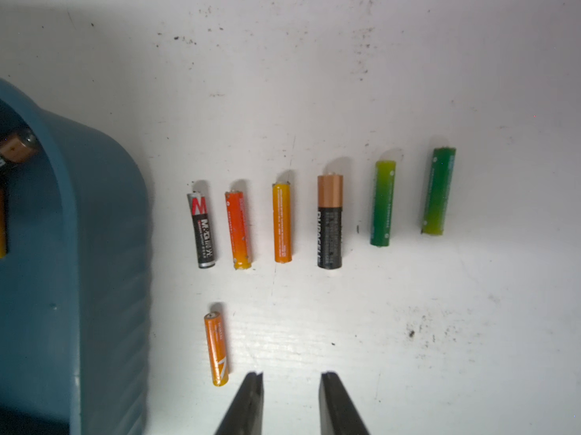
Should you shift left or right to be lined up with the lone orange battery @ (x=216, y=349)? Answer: My answer: left.
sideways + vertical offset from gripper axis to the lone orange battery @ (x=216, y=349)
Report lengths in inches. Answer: It's 1.7 inches left and 1.7 inches down in the gripper's frame.
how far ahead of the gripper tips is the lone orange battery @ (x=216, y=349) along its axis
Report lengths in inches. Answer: Still 2.2 inches.
